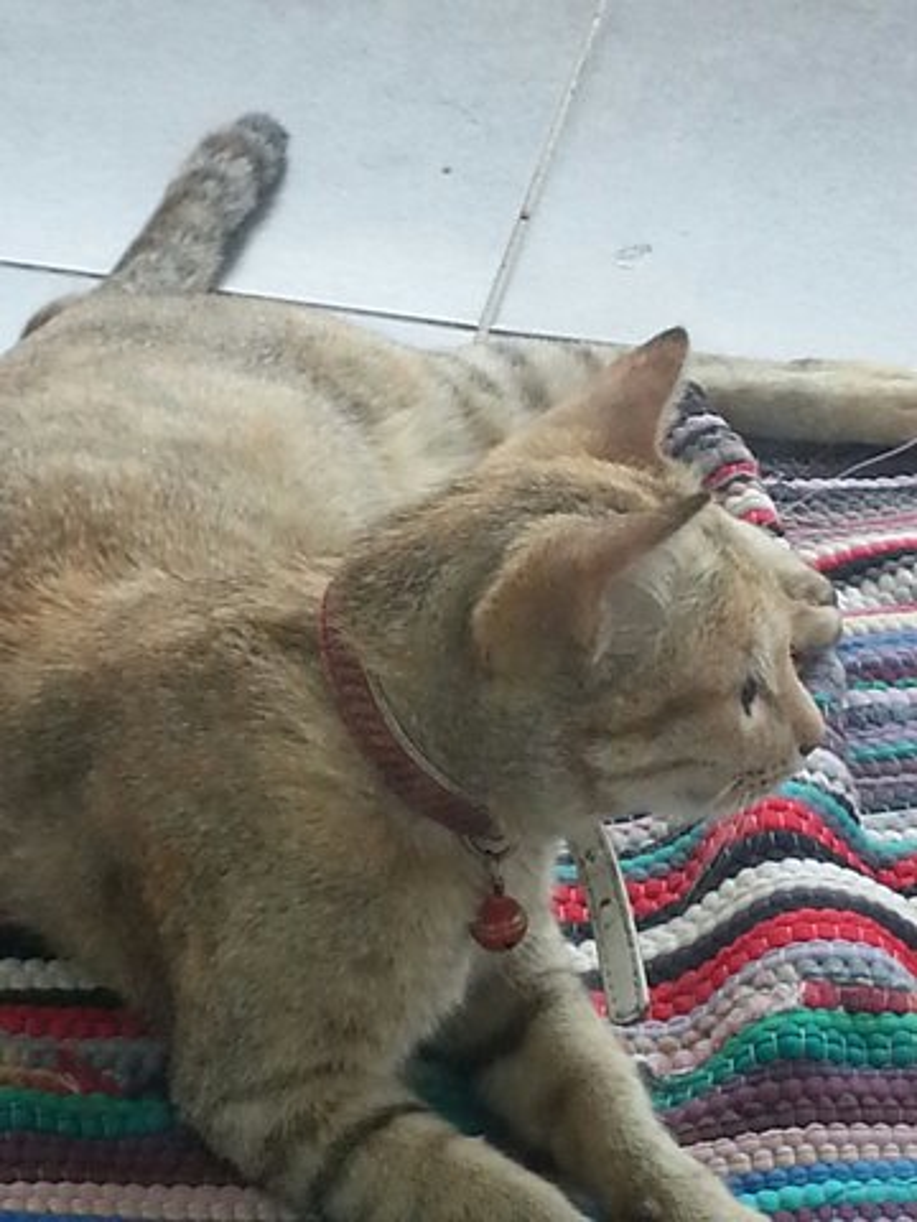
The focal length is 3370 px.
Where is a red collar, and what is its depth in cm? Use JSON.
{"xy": [390, 739], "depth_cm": 91.9}
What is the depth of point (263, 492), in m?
1.08
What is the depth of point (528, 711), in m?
0.90
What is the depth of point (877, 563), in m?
1.19
